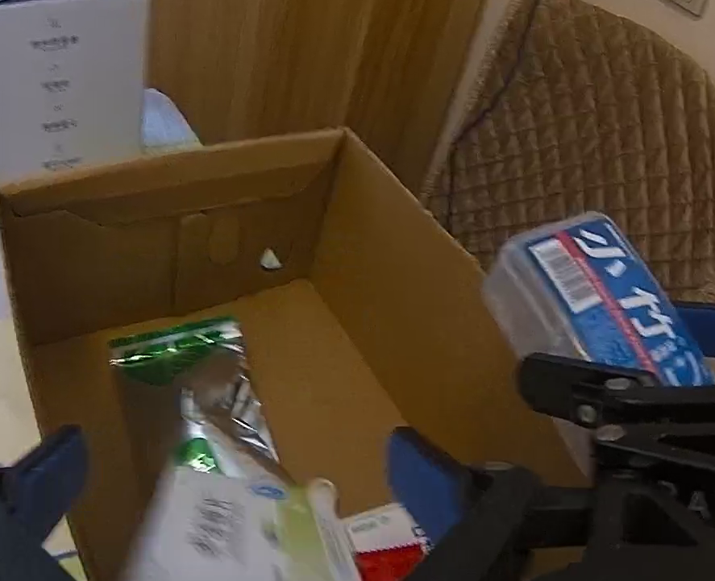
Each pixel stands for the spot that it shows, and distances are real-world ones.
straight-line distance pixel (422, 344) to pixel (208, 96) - 0.44 m.
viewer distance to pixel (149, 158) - 0.30 m.
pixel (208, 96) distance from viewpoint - 0.65 m.
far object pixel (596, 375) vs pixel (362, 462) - Pixel (362, 462).
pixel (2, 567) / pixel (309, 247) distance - 0.37 m.
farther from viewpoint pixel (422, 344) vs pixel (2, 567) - Pixel (422, 344).
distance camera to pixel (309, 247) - 0.42 m.
